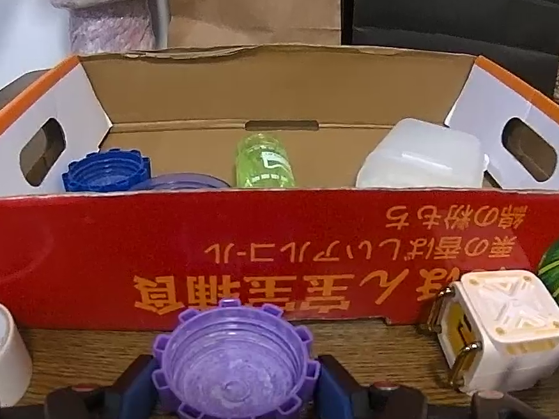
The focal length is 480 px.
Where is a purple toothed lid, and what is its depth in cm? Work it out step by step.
Pixel: (234, 373)
Edges: (159, 396), (312, 349)
Apparent size = √((312 - 159)² + (396 - 349)²) = 160 px
Physical size ≈ 5.0 cm
Distance = focal length · physical size / apparent size = 480 · 5.0 / 160 = 15.0 cm
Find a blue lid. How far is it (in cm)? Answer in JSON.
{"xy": [105, 175], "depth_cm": 28.3}
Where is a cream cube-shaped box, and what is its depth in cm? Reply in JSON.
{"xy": [501, 330], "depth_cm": 15.4}
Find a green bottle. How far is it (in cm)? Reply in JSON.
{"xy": [264, 161], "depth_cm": 25.8}
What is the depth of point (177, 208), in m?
0.161
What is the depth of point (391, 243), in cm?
17.1
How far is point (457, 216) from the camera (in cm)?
16.3
